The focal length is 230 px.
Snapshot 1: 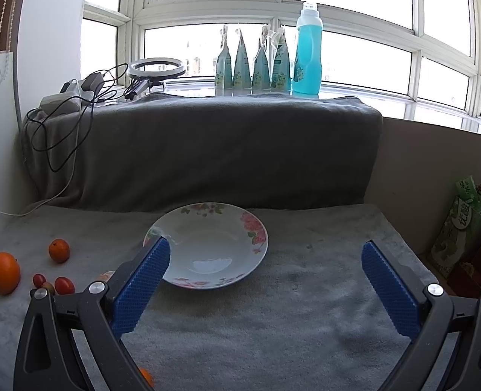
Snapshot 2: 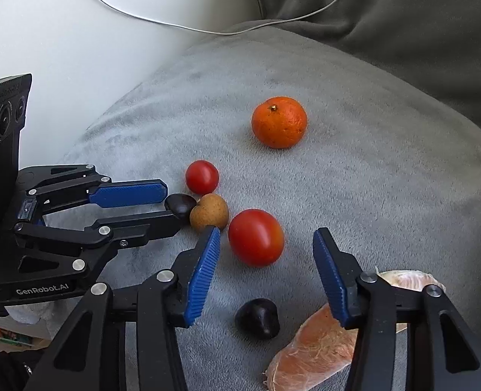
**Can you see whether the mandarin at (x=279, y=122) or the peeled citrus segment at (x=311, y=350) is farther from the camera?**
Probably the mandarin.

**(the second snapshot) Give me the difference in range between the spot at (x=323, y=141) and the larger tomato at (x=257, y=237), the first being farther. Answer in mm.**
By about 44 millimetres.

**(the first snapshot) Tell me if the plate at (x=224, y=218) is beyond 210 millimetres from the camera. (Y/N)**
Y

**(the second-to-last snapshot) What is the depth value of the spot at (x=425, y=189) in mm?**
About 461 millimetres from the camera.

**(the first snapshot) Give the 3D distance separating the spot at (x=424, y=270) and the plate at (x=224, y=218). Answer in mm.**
About 341 millimetres apart.

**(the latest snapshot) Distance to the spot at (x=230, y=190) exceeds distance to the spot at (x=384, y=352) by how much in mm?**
Depth difference is 127 millimetres.

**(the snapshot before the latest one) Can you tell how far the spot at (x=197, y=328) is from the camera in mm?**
Depth: 231 millimetres.

